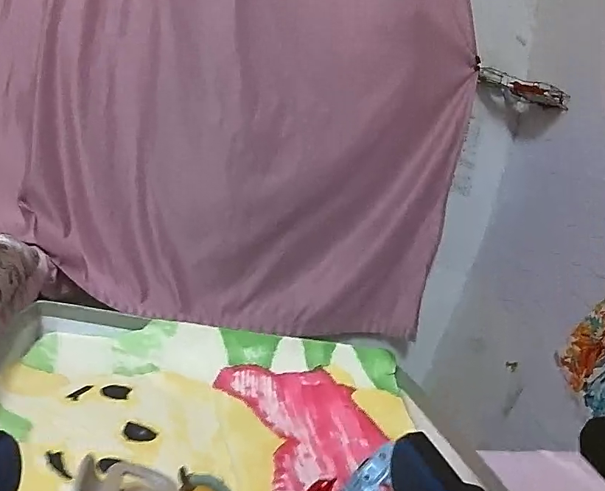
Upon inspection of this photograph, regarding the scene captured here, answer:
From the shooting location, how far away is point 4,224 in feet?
3.667

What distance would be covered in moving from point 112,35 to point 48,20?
0.643 ft

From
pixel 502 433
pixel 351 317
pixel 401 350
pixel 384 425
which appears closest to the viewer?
pixel 384 425

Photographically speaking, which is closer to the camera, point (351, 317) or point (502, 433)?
point (502, 433)

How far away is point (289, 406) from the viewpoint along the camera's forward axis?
355mm

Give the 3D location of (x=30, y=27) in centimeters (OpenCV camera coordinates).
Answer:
(-71.6, -65.5, 101.0)

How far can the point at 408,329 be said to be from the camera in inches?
60.20

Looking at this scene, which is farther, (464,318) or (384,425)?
(464,318)

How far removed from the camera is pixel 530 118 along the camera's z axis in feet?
4.704

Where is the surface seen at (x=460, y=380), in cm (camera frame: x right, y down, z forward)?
(57.1, 44.8, 147.7)

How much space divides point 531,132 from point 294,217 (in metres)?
0.907

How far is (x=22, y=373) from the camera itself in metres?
0.266

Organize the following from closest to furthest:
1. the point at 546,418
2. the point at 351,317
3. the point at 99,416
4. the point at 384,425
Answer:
the point at 99,416 < the point at 384,425 < the point at 546,418 < the point at 351,317

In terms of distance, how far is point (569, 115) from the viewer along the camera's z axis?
4.115 ft

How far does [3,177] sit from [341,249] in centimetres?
104.5

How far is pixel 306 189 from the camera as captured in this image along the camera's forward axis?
4.319 ft

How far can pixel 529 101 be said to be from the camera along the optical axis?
142.4 centimetres

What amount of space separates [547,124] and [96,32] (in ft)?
4.664

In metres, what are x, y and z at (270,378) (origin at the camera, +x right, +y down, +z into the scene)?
(-0.026, 0.113, 0.375)

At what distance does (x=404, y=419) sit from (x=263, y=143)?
0.994 m

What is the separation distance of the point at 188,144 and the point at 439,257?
2.972 ft

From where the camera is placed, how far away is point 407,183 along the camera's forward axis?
1.397 meters

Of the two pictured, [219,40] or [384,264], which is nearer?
[219,40]
